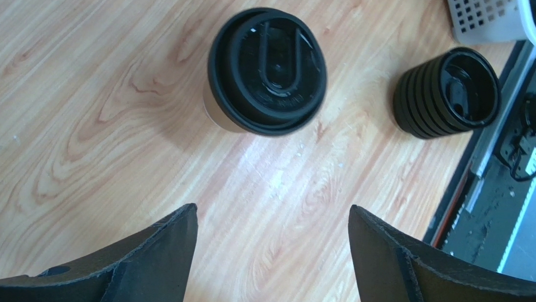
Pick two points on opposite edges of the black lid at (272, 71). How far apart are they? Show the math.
Actual size: about 8.0 cm
Endpoints: (208, 71), (326, 71)
Size in pixels = 326 - 208 = 118 px
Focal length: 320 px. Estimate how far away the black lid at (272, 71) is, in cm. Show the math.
Depth = focal length * actual size / size in pixels = 320 * 8.0 / 118 = 21.7 cm
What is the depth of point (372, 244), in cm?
11.3
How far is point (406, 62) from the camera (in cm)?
39.9
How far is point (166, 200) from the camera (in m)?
0.28
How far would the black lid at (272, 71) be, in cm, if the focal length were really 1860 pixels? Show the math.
Depth = focal length * actual size / size in pixels = 1860 * 8.0 / 118 = 126.1 cm
